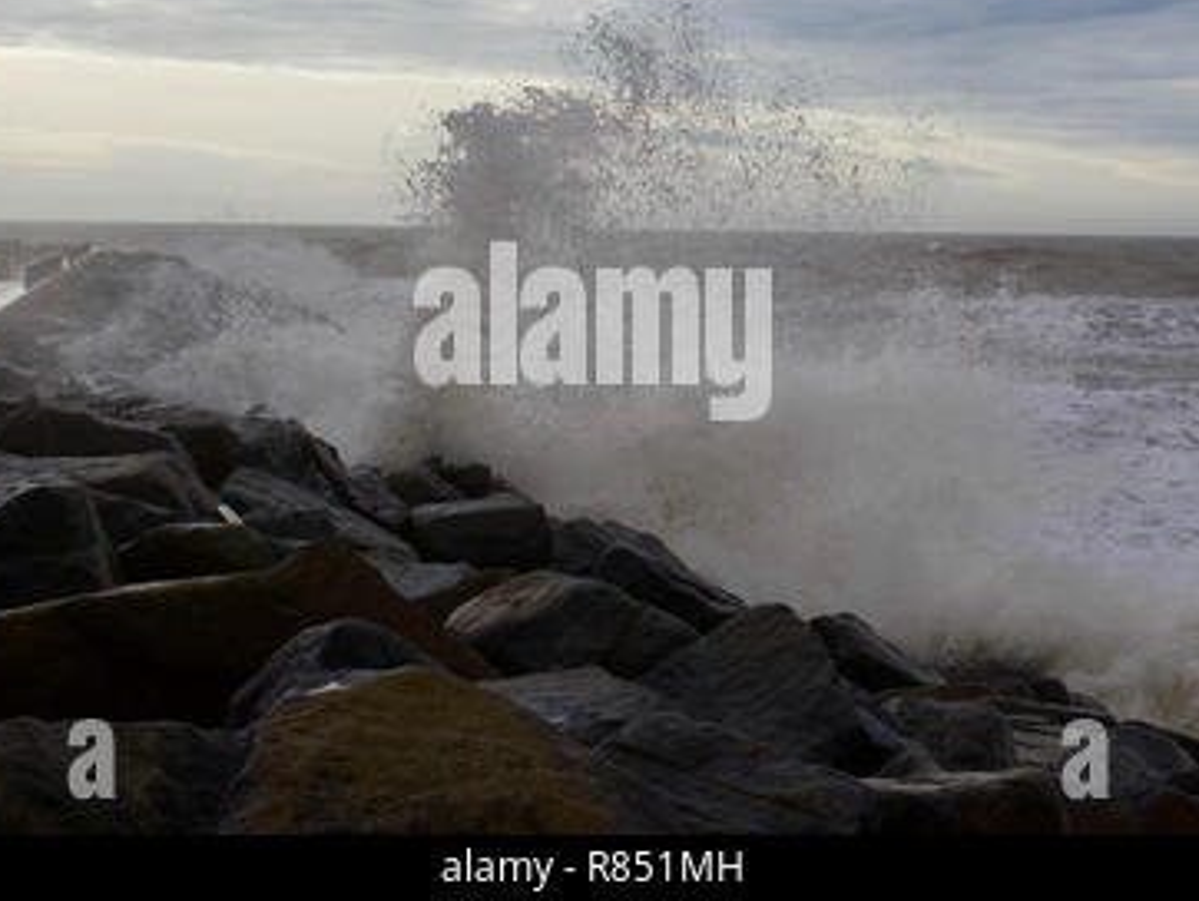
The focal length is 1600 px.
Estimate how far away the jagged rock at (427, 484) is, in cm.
729.5
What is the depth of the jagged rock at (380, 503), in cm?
610.7
